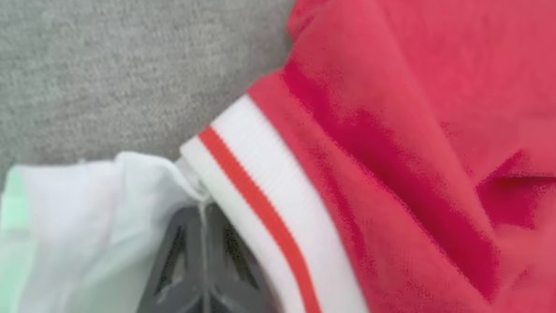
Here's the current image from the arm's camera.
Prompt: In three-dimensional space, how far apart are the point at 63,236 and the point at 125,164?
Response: Taking depth into account, the point at 63,236 and the point at 125,164 are 0.8 inches apart.

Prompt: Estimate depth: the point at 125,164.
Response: The z-distance from the camera to the point at 125,164 is 3.7 inches.

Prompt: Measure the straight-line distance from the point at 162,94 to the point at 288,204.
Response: A straight line from the point at 162,94 to the point at 288,204 would be 1.5 inches long.

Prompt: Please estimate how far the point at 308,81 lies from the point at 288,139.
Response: Straight-line distance, the point at 308,81 to the point at 288,139: 0.6 inches.

